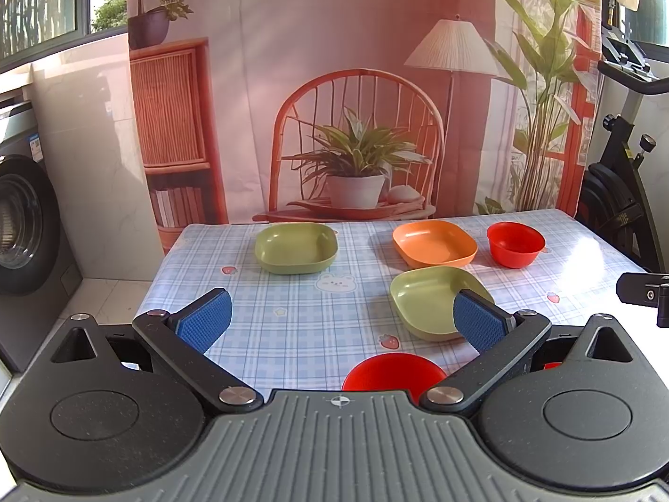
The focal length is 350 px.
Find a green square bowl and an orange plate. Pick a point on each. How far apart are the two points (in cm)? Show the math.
Green square bowl: pixel (286, 247), depth ~ 67.2 cm
Orange plate: pixel (424, 243), depth ~ 68.3 cm
Gap in the image plane ~ 27.1 cm
Depth gap = 68.3 - 67.2 = 1.1 cm
Total distance = sqrt(gap in the image plane**2 + depth gap**2) = sqrt(27.1**2 + 1.1**2) = 27.1 cm
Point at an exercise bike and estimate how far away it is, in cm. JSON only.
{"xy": [612, 205], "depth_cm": 88.3}
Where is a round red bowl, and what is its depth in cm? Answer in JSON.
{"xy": [385, 371], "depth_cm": 36.8}
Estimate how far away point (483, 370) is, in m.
0.067
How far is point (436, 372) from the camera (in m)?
0.350
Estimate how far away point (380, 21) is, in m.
0.694
